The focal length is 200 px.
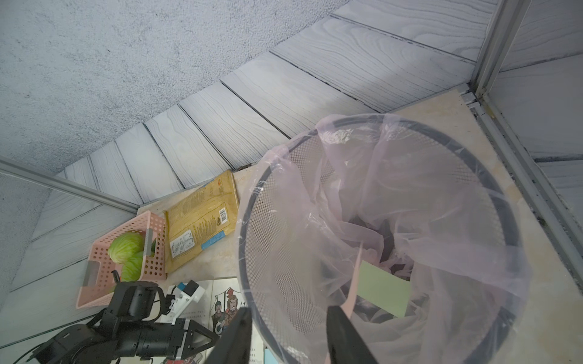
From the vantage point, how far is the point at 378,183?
0.882 ft

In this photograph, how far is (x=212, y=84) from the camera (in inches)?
19.54

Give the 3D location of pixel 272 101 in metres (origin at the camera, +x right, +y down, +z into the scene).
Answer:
(-0.041, -0.205, 0.510)

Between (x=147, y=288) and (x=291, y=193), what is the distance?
36.3cm

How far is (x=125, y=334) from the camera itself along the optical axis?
37.4 centimetres

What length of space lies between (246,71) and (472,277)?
485 mm

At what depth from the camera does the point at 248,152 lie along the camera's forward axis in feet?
2.106

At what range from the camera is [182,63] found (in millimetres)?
456

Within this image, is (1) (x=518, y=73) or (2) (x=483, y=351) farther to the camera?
(1) (x=518, y=73)

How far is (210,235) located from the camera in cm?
58.3

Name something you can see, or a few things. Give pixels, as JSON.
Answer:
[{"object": "green note", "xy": [383, 289]}, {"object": "used sticky note", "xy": [352, 283]}]

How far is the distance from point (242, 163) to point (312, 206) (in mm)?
450

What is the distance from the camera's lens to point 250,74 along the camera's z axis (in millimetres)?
457

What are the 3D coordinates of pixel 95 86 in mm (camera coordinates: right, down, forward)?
(-463, -232, 488)

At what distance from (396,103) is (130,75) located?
631mm

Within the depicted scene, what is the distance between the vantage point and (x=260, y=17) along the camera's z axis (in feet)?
1.286

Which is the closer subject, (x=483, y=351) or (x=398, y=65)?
(x=483, y=351)

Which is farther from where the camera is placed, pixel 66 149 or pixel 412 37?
pixel 66 149
